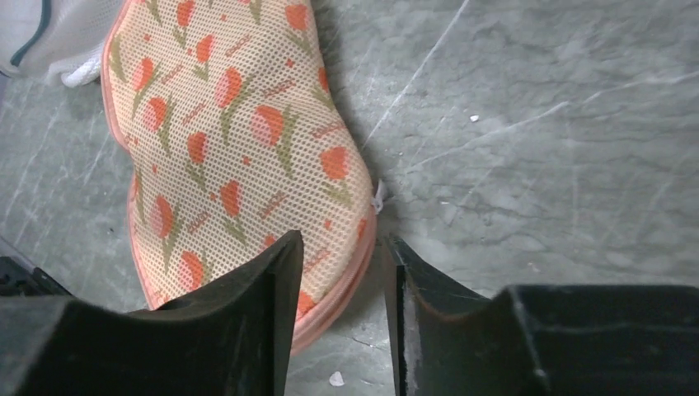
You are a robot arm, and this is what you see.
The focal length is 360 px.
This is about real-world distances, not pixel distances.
The distance separating point <601, 213> and point <194, 200> is roughly twenty-four centimetres.
Relative to the camera, point <584, 214> sits at a depth of eighteen centimetres.
As the crow flies, point <331, 372> to point <584, 214> is seventeen centimetres.
In this image, point <337, 376> is behind point <601, 213> by roughly five centimetres.
Straight-line distance, point <265, 17> to point <337, 376>: twenty-four centimetres.
